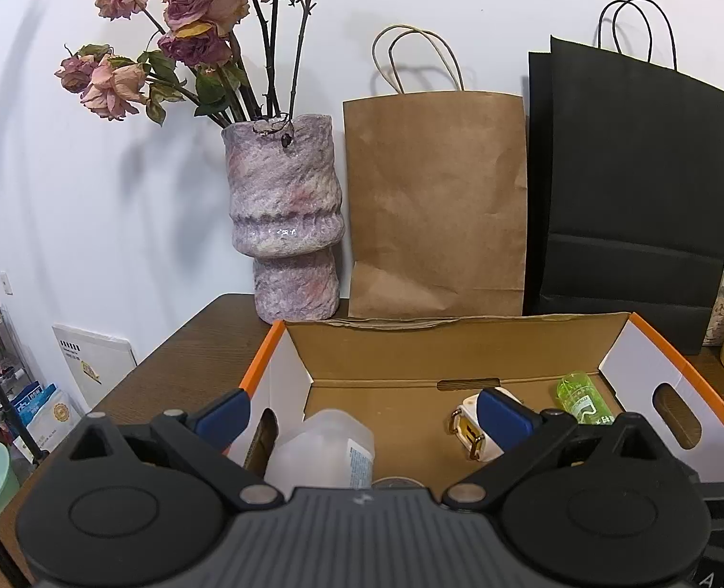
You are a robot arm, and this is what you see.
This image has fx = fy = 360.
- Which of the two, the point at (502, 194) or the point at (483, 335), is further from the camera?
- The point at (502, 194).
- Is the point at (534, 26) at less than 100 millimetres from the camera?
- No.
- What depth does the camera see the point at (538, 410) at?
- 268 millimetres.
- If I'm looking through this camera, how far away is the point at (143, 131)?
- 481 millimetres.
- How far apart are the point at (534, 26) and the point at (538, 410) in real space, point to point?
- 436 millimetres.
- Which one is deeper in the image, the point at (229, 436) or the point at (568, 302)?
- The point at (568, 302).
